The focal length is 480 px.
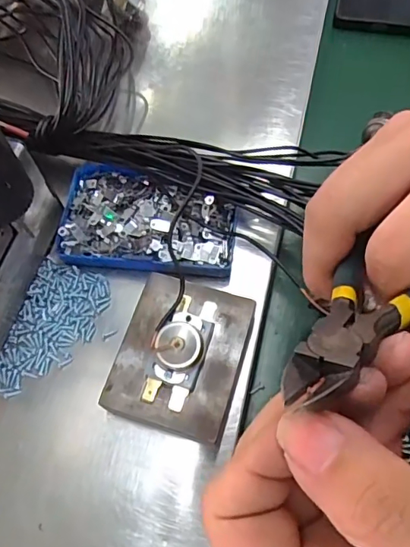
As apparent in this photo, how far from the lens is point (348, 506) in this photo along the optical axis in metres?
0.112

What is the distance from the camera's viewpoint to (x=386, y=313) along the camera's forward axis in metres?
0.145

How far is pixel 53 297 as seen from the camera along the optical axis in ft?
0.996

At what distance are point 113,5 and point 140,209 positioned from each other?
187 mm

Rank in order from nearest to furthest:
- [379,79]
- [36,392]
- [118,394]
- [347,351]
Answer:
1. [347,351]
2. [118,394]
3. [36,392]
4. [379,79]

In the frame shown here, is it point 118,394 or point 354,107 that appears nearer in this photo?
point 118,394

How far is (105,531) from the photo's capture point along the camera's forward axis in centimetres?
25.4

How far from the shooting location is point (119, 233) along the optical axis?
1.011 feet

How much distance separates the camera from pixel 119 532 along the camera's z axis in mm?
253

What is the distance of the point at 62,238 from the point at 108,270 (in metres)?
0.036

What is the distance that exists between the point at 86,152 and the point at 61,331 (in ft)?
0.384

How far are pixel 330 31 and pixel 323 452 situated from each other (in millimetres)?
400

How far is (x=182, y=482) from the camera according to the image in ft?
0.858

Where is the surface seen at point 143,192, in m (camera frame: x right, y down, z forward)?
(-0.040, -0.054, 0.315)

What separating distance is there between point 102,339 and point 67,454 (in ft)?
0.214

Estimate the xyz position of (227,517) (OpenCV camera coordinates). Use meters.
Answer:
(0.006, 0.064, 0.131)

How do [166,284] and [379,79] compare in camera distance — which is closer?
[166,284]

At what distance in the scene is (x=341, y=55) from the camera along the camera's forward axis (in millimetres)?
429

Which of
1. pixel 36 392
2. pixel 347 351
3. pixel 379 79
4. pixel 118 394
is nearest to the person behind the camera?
pixel 347 351

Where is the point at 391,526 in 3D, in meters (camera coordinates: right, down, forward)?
(0.040, 0.055, 0.108)

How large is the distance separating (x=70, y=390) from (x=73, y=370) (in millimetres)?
11

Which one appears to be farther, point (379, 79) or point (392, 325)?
point (379, 79)

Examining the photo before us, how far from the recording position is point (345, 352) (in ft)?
0.430
